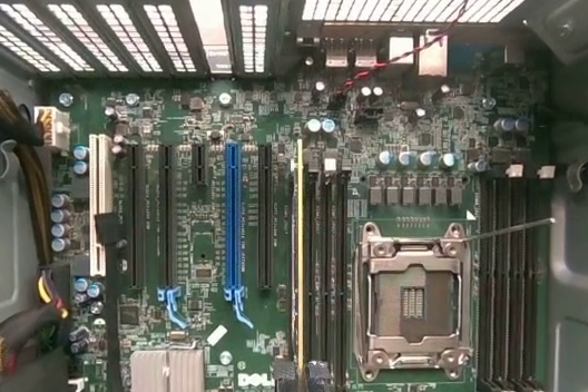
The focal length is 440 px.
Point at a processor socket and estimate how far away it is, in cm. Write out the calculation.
Position in the image: (411, 292)
Edges: (412, 238), (412, 368)
Span in pixels = 368 - 238 = 130 px
Actual span: about 8.3 cm
Distance from the camera = focal length * actual span / span in pixels = 440 * 8.3 / 130 = 28.1 cm
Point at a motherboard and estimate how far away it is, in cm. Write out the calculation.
Position in the image: (346, 242)
Edges: (58, 257), (546, 248)
Span in pixels = sqrt((546 - 58)^2 + (257 - 248)^2) = 488 px
Actual span: about 31.8 cm
Distance from the camera = focal length * actual span / span in pixels = 440 * 31.8 / 488 = 28.7 cm
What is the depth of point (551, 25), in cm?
22.1
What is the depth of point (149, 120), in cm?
27.8
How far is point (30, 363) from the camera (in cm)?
22.2
